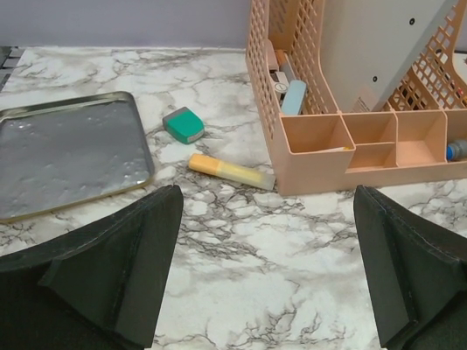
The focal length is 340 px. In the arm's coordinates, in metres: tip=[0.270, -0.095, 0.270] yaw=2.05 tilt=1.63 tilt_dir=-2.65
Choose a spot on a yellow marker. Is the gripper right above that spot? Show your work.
Yellow marker: pixel (212, 166)
Going straight down, the gripper lands at: (239, 347)
Gap right in the picture ≈ -0.054 m
Gap up in the picture ≈ 0.208 m
Picture right, in the arm's axes = (cos(yaw), sin(yaw)) = (cos(2.05), sin(2.05)) = (-0.461, 0.887)
Picture up, in the arm's axes = (-sin(yaw), cos(yaw)) = (-0.887, -0.461)
Move = gap right × picture right + gap up × picture up = -0.054 × (-0.461, 0.887) + 0.208 × (-0.887, -0.461) = (-0.160, -0.144) m
Target = tip + move = (0.270, -0.095) + (-0.160, -0.144) = (0.110, -0.239) m
Length of the move = √((-0.160)² + (-0.144)²) = 0.215 m
Lined up (within 0.02 m)? 0.215 ≥ 0.02, so no
